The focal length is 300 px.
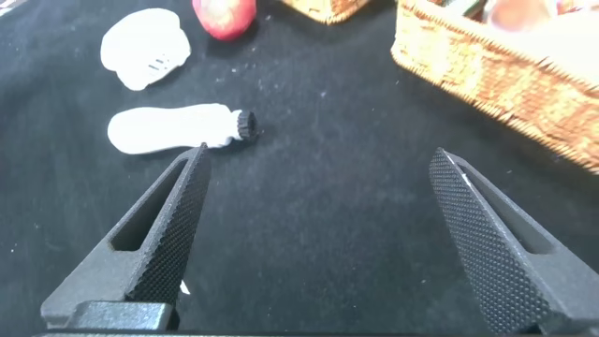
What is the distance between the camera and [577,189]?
209 millimetres

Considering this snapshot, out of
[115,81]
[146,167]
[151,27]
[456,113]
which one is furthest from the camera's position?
[115,81]

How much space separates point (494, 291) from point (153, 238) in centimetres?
9.5

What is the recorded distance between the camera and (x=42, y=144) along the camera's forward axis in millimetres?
364

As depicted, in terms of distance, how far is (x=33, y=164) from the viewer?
35.0 centimetres

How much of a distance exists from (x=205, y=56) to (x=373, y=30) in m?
0.203

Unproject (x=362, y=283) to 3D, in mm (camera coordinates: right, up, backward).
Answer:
(46, -78, -213)

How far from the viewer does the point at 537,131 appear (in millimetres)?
226

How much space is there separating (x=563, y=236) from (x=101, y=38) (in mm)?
586

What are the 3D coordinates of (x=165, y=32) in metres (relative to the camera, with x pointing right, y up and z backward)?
(-0.156, 0.164, -0.356)

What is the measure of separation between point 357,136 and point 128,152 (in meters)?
0.223

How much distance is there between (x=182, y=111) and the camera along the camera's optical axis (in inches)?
11.64

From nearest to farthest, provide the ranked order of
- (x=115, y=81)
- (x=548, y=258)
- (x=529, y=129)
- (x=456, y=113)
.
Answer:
(x=548, y=258) → (x=529, y=129) → (x=456, y=113) → (x=115, y=81)

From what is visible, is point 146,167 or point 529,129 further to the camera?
point 146,167

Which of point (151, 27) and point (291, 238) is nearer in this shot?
point (291, 238)

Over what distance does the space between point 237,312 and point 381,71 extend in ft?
0.820

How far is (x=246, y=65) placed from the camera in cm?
35.0

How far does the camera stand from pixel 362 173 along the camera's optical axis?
252 mm

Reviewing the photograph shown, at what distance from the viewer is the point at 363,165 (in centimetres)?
25.6

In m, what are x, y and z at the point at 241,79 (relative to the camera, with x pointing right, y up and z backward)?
(-0.063, 0.104, -0.341)

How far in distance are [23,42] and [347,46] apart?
1.780 ft

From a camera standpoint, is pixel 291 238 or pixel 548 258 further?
pixel 291 238

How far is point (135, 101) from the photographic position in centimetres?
36.4
